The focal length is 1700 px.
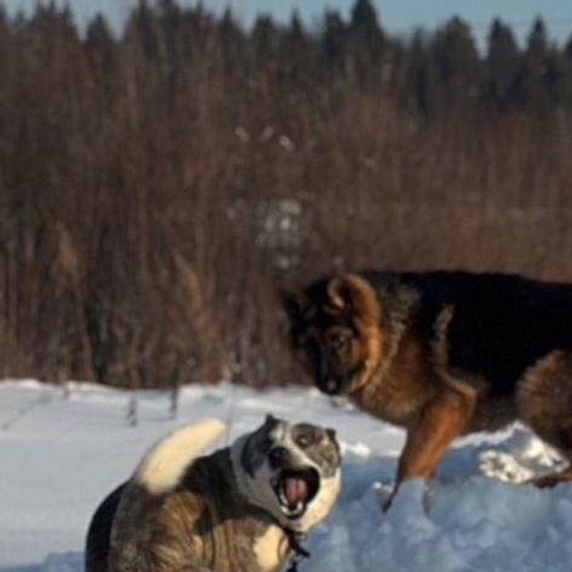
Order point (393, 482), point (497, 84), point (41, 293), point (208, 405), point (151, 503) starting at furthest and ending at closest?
point (497, 84) → point (41, 293) → point (208, 405) → point (393, 482) → point (151, 503)

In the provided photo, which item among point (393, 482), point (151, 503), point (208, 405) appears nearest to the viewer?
point (151, 503)

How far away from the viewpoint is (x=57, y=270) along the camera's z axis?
18.3m

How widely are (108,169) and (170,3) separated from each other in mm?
2414

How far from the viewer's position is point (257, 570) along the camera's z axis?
20.1 feet

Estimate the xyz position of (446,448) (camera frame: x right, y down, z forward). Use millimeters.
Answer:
(773, 785, 8166)

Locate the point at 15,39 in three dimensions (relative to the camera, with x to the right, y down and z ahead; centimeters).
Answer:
(-313, -285, 1980)

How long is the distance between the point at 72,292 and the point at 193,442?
496 inches

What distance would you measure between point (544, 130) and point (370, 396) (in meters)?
14.5

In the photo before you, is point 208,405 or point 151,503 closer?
point 151,503

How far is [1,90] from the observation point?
63.5 ft

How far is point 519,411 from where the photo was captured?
26.3 feet

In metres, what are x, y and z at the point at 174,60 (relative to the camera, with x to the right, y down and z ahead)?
(-1.30, -2.62, 19.90)

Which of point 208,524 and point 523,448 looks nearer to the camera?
point 208,524

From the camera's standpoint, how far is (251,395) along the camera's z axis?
53.8ft

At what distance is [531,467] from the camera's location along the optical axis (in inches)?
324

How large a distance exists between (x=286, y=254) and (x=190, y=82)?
89.5 inches

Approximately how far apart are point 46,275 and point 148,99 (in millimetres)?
2300

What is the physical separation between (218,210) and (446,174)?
113 inches

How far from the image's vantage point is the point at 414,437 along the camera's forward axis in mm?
8056

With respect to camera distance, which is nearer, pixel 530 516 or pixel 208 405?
pixel 530 516

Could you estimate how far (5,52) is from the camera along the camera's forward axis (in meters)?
19.6

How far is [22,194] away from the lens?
19.1m
